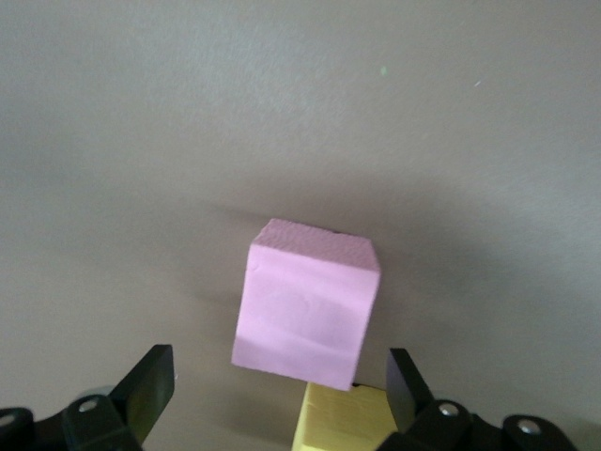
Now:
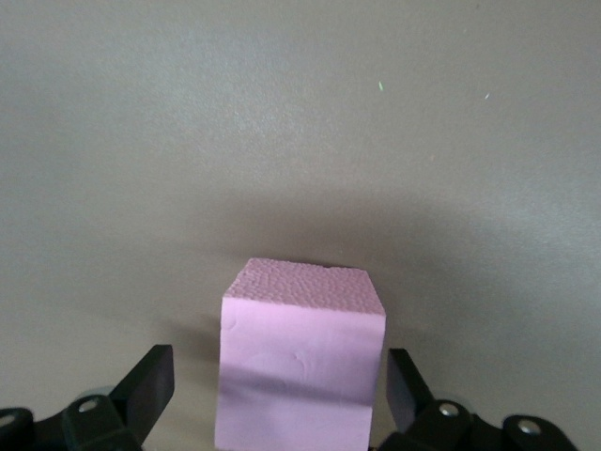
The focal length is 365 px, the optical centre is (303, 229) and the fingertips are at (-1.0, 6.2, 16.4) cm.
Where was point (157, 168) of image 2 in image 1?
[187, 135]
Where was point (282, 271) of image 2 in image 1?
[298, 231]
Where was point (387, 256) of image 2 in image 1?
[388, 227]
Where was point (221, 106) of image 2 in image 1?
[243, 83]
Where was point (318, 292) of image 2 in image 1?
[327, 250]
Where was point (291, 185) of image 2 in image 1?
[301, 155]
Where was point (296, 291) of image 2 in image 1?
[309, 247]
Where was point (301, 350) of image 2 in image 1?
[308, 293]
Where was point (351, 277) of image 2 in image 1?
[356, 243]
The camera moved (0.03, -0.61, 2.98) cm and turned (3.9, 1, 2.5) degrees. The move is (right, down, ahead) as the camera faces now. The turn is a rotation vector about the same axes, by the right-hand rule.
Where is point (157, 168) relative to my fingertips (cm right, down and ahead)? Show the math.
Match in image 1: (187, 135)
Lens distortion: small
Without the rotation = (187, 135) rotated by (-3.9, -1, -2.5) degrees = (178, 166)
Shift in x = 178 − 157 = 21 px
Pixels from centre = 178 − 303 = -125 px
Depth = (focal length × move right − pixels from centre × move ahead) ÷ shift = (365 × 0.03 − (-125) × 2.98) ÷ 21 = (10.95 − (-372.5)) ÷ 21 = 383.45 ÷ 21 = 18.3 cm
Right of the camera = (x − centre x) × depth ÷ focal length = (157 − 303) × 18.3 ÷ 365 = -7.3 cm
Down from the camera = (y − centre y) × depth ÷ focal length = (168 − 229) × 18.3 ÷ 365 = -3.1 cm
Offset = (right, down, depth) − fingertips = (-7.3, -3.1, 18.3) − (-1.0, 6.2, 16.4) = (-6.3, -9.3, 1.9) cm
Between the fingers? no
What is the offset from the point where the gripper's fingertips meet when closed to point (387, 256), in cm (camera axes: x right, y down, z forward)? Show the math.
Match in image 1: (388, 227)
Lens distortion: small, but there's too little parallax to triangulate reliably
Depth ≈ 18.6 cm
Right of the camera = (x − centre x) × depth ÷ focal length = (387 − 303) × 18.6 ÷ 365 = 4.3 cm
Down from the camera = (y − centre y) × depth ÷ focal length = (256 − 229) × 18.6 ÷ 365 = 1.4 cm
Offset = (right, down, depth) − fingertips = (4.3, 1.4, 18.6) − (-1.0, 6.2, 16.4) = (5.3, -4.8, 2.2) cm
Between the fingers? no
